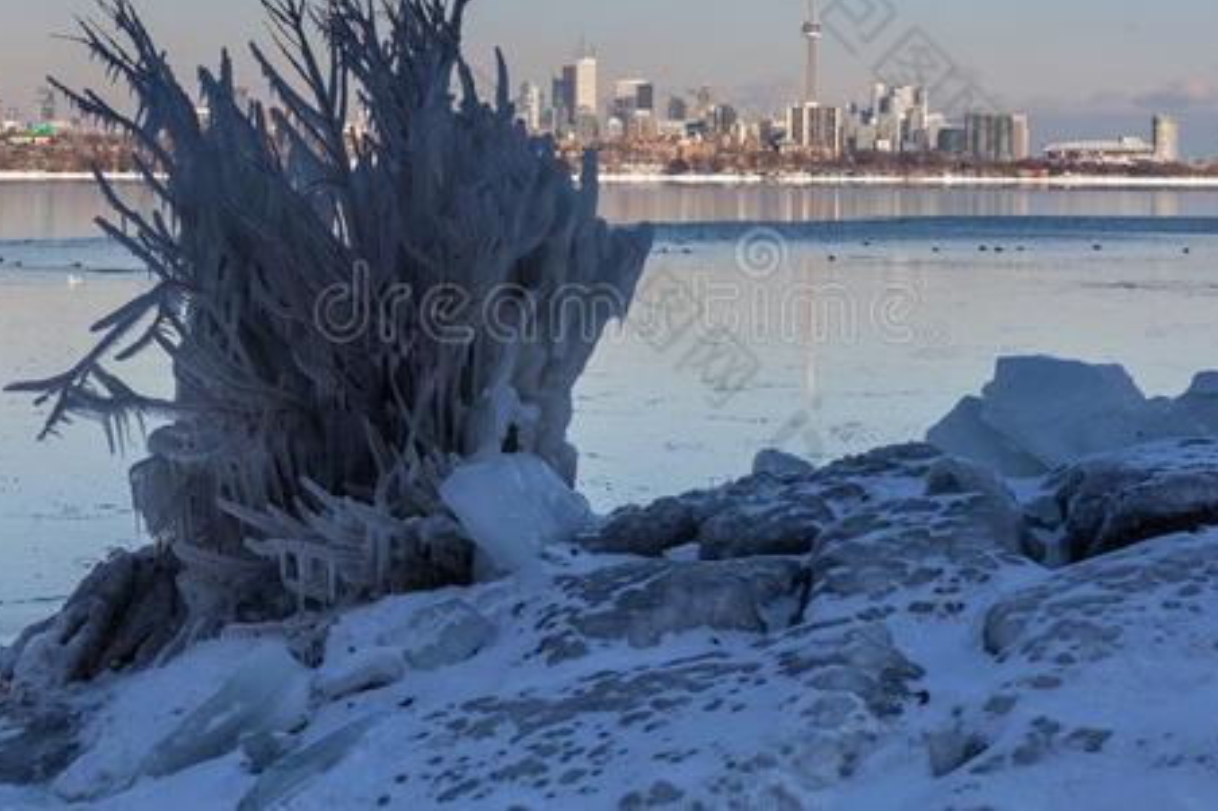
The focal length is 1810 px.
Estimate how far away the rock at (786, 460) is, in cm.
758.2
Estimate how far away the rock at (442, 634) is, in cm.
571.9
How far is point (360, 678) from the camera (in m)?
5.57
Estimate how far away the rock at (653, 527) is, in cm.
632.4
